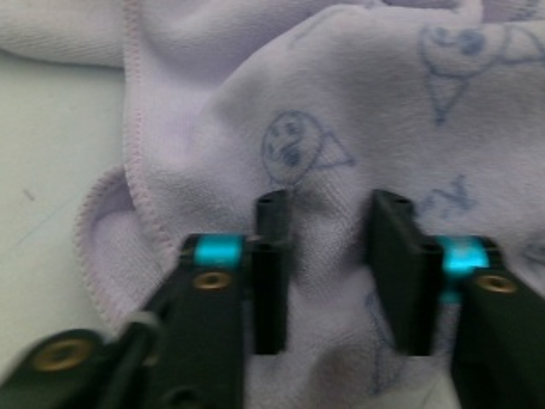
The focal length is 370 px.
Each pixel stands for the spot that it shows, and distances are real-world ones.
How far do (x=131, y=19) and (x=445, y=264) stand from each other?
0.532ft

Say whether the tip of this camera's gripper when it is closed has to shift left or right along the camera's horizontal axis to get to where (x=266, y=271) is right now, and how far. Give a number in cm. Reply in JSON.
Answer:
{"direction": "left", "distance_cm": 1.8}

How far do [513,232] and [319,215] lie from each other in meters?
0.052

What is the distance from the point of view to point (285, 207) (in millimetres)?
94

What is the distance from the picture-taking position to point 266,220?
0.087 meters

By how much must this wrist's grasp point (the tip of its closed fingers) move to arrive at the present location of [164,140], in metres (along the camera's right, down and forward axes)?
(-0.053, -0.029, 0.014)

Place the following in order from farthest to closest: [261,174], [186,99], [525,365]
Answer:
1. [186,99]
2. [261,174]
3. [525,365]

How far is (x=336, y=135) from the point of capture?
0.341ft

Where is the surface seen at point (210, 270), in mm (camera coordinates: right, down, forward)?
(-12, 13, 74)

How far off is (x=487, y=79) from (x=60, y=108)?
148 mm

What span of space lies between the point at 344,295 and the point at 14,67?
6.20 inches

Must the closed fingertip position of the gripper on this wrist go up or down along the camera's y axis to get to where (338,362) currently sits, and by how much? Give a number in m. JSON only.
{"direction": "down", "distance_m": 0.032}

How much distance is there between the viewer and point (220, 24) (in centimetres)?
14.9

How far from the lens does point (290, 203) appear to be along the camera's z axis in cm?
10.4

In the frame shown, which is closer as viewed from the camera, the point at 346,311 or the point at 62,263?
the point at 346,311

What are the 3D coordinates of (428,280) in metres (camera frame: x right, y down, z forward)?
(0.032, 0.016, 0.074)

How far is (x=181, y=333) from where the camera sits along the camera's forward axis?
60mm

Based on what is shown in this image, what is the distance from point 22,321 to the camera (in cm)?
11.5

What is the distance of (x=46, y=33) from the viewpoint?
160 mm

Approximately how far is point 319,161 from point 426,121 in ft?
0.105

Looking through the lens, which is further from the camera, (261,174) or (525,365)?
(261,174)

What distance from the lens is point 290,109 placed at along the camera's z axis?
106 millimetres

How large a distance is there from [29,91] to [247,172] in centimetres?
10.1

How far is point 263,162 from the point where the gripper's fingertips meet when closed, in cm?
2.8

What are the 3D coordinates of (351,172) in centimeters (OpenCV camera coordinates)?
(2.3, -0.9, 10.5)

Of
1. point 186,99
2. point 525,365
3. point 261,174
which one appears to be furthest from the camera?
point 186,99

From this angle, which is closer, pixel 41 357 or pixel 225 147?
pixel 41 357
